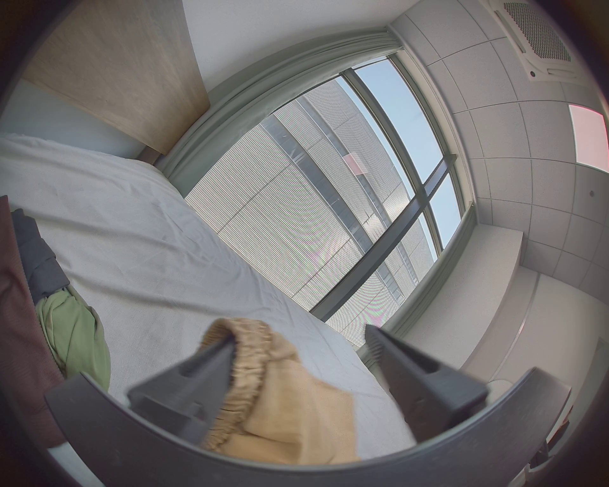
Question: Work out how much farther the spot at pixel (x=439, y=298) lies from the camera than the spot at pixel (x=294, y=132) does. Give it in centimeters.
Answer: 60.6 centimetres

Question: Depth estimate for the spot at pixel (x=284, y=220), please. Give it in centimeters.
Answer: 114.0 centimetres

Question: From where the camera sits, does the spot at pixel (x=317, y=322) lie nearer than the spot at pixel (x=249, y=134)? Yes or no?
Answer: No

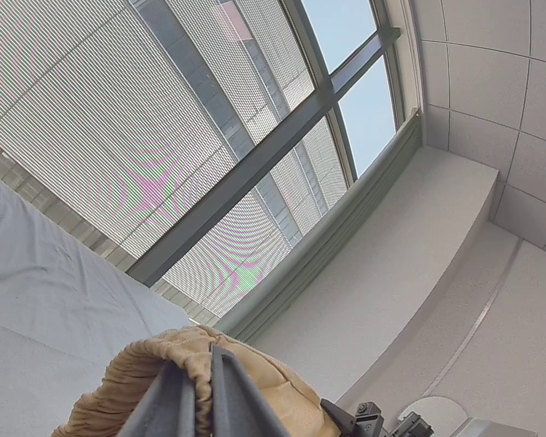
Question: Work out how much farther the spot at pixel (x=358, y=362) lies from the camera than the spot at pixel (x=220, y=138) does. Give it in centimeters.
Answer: 37.1 centimetres

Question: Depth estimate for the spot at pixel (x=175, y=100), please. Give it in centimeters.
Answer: 121.3 centimetres

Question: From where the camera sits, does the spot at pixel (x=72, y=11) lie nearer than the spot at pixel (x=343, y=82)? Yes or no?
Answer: Yes

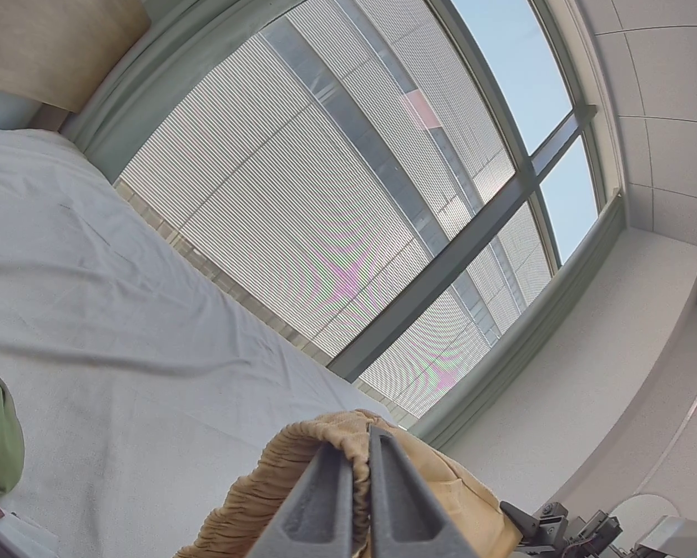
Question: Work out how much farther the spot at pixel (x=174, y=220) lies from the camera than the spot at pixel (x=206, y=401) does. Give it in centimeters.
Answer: 50.8 centimetres

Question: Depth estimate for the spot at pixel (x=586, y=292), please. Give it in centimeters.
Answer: 192.0 centimetres

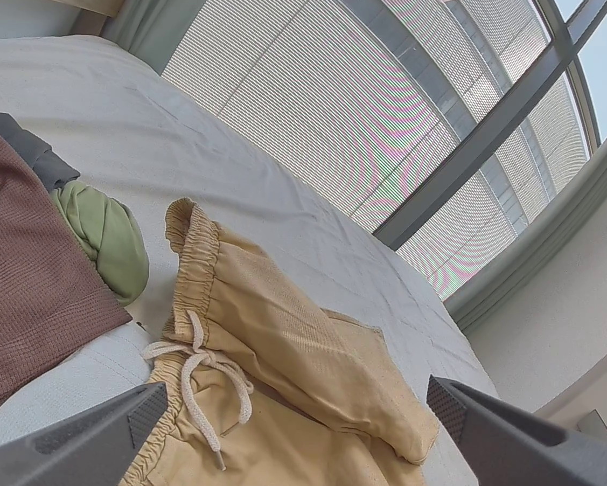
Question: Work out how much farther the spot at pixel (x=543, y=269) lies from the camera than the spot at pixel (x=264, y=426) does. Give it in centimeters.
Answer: 142.9 centimetres

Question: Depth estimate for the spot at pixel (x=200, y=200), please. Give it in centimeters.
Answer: 43.0 centimetres

